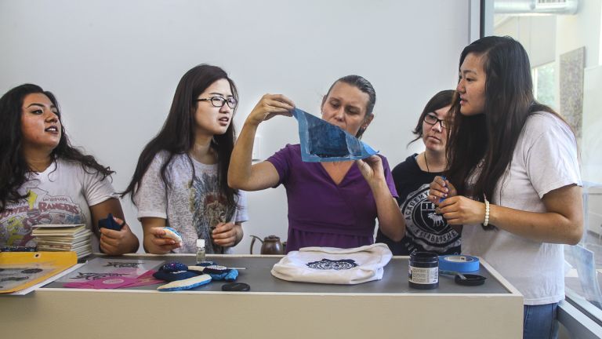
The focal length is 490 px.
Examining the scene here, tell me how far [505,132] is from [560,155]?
166 mm

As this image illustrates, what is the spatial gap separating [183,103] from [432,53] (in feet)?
6.11

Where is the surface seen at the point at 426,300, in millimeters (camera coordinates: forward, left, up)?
(1133, -289, -302)

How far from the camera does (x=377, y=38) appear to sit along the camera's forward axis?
3.14 meters

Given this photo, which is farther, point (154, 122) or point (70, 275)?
point (154, 122)

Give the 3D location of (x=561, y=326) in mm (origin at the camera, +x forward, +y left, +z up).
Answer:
(1714, -912, -547)

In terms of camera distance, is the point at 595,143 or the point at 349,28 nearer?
the point at 595,143

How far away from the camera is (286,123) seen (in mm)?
3225

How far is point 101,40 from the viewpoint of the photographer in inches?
126

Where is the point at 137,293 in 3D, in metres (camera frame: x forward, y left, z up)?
(1.18, 0.39, -0.30)

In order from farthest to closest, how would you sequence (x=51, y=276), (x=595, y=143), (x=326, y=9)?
(x=326, y=9) → (x=595, y=143) → (x=51, y=276)

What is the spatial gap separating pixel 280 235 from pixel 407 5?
170cm

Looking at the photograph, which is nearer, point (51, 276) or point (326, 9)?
point (51, 276)

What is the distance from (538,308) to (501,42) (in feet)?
2.60

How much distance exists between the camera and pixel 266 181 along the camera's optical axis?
1695 millimetres

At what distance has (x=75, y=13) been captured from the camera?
3191mm

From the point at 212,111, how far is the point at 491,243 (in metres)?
1.10

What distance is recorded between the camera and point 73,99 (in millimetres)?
3227

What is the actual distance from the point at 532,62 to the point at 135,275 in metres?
2.04

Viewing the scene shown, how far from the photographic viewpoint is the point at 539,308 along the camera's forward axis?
55.8 inches

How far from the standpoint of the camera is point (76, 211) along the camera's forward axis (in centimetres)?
179

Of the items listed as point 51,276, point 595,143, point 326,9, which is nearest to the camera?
point 51,276

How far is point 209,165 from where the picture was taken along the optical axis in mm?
1921
